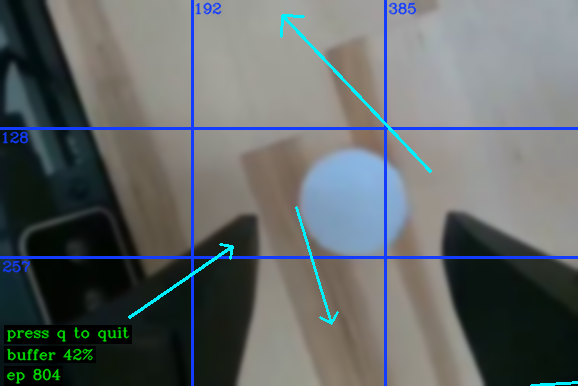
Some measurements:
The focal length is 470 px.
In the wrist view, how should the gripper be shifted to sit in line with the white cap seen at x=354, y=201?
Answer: Right by 0.1 cm, up by 0.5 cm.
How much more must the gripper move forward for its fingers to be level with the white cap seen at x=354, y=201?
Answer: 0.6 cm.
